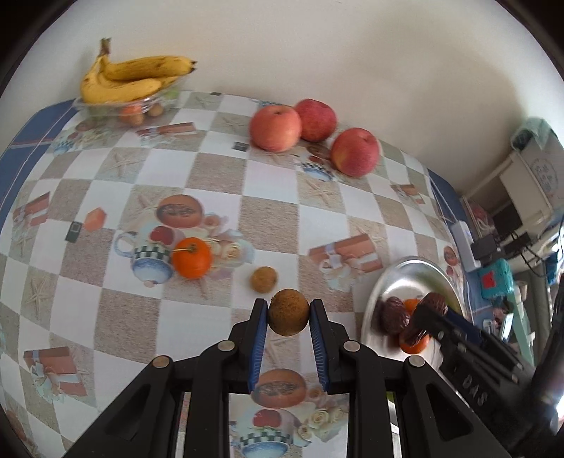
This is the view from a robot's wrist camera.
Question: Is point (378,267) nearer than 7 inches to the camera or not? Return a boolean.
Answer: False

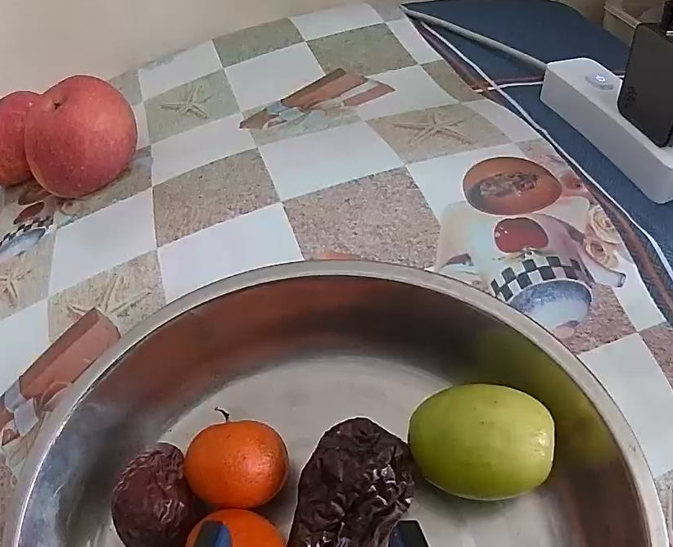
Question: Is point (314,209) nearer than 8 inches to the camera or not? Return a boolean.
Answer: False

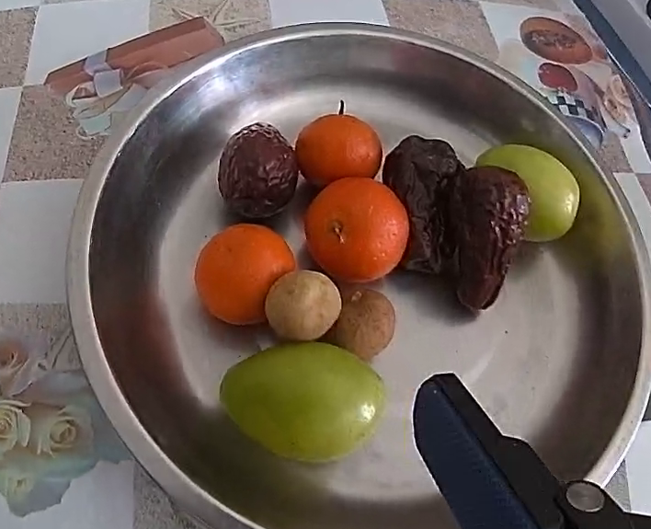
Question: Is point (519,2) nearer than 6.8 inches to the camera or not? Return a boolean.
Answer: False

